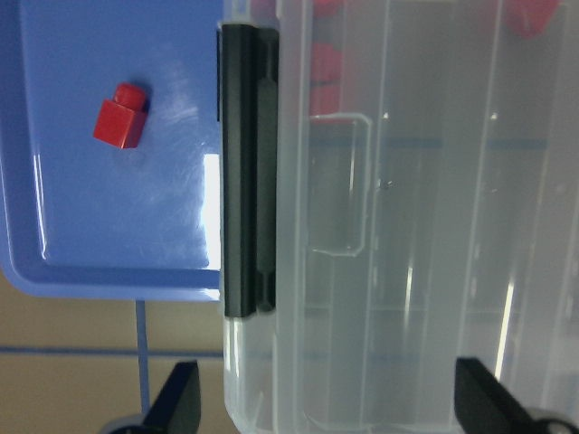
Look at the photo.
- the lid at (x=103, y=221) left or right of hand: left
- the red block at (x=121, y=119) left or right of hand: left
- gripper advance needed to reach the lid at (x=103, y=221): 0.276m
- the red block at (x=121, y=119) forward separation from the gripper tips along the gripper's pointing direction: 0.238m
